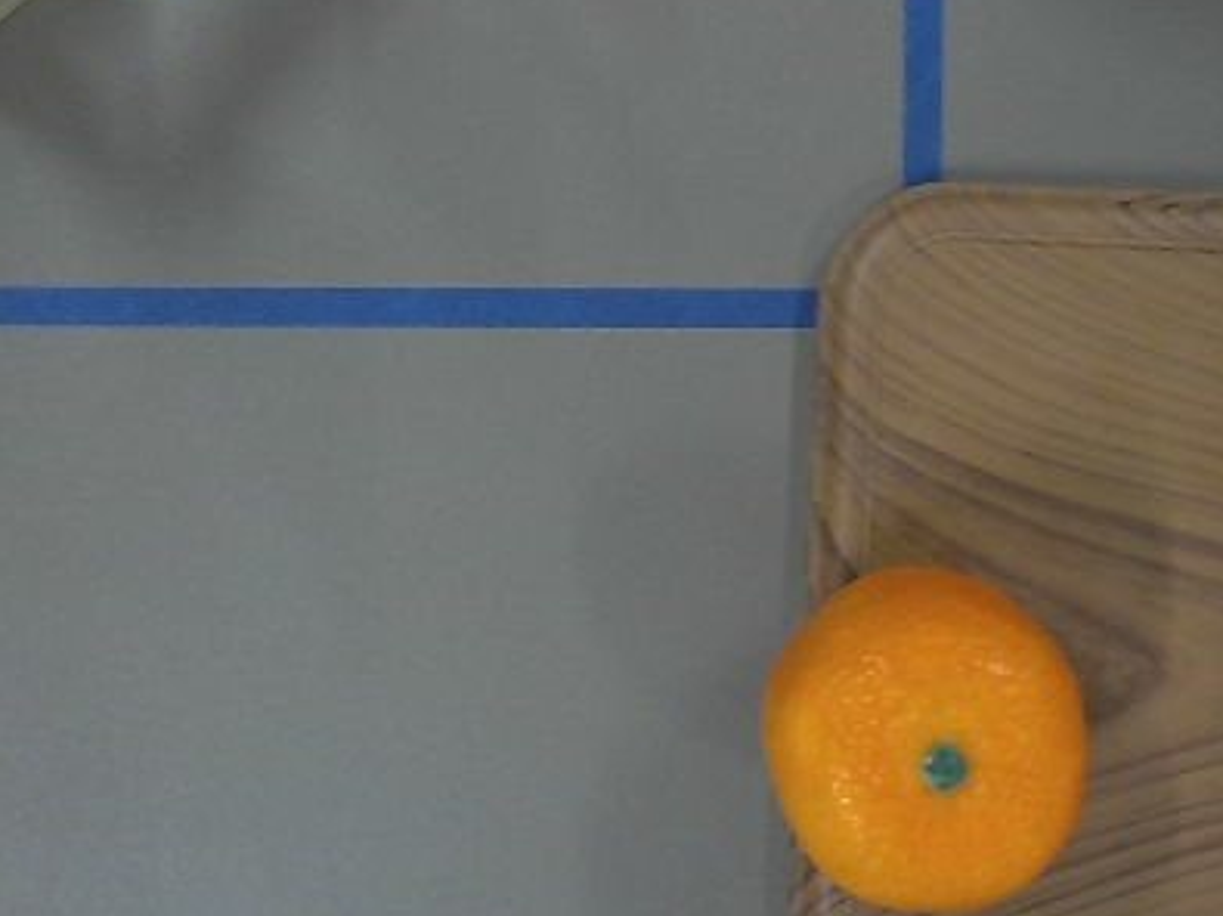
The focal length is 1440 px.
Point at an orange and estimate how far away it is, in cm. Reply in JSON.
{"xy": [924, 716], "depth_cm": 29.4}
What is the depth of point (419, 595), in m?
0.360
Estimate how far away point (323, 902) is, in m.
0.357
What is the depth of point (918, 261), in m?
0.351
